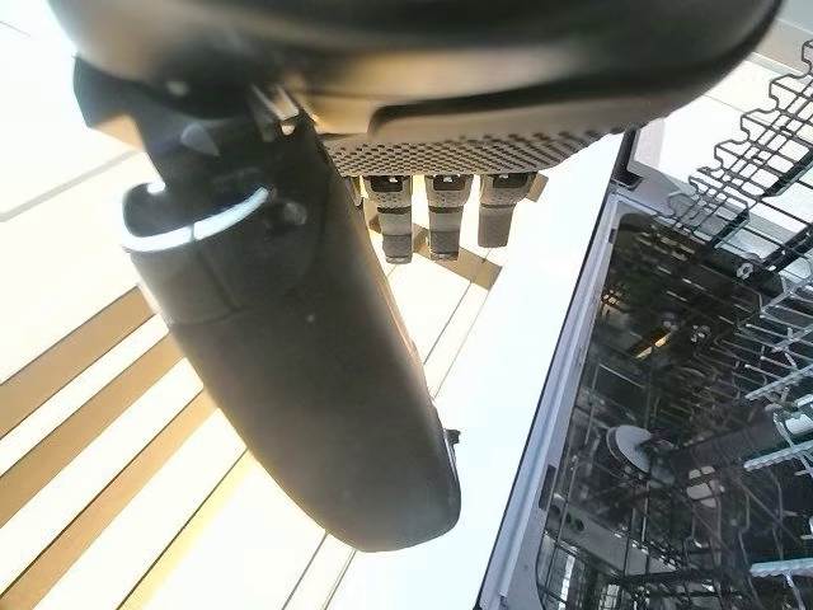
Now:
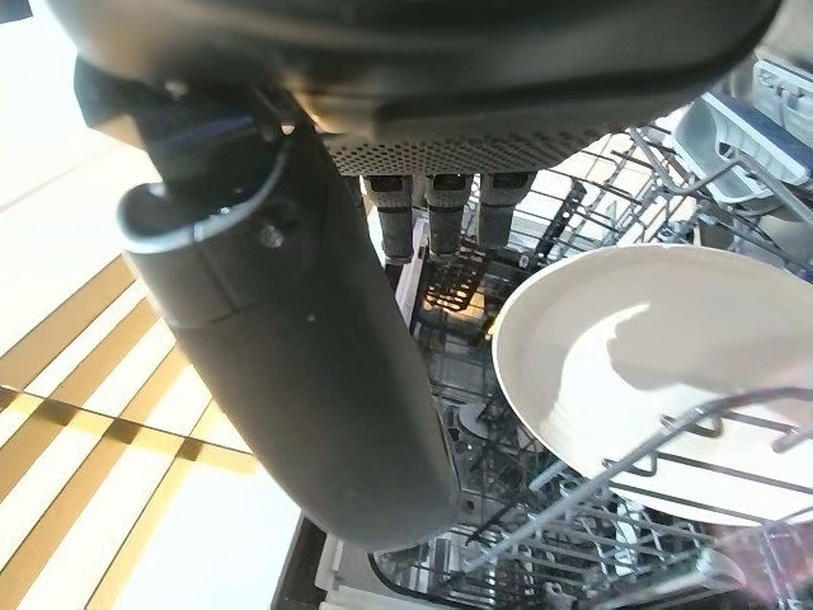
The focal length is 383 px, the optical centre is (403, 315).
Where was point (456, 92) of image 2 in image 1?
on the gripper
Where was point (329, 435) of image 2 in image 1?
on the gripper
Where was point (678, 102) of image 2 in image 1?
on the gripper
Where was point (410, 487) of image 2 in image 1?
on the gripper
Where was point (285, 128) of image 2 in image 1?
on the gripper
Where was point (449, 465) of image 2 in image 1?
on the gripper
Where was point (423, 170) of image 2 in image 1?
on the gripper
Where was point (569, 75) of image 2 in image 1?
on the gripper
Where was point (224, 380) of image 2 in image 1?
on the gripper
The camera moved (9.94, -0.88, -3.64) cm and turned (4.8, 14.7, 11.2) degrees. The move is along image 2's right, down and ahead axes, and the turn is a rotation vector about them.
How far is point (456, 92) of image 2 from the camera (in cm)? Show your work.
Match in image 1: it moves with the camera, so can't triangulate
Depth by eye: about 4.9 cm
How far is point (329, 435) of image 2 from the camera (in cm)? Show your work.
Match in image 1: it moves with the camera, so can't triangulate
Depth by eye: about 6.2 cm
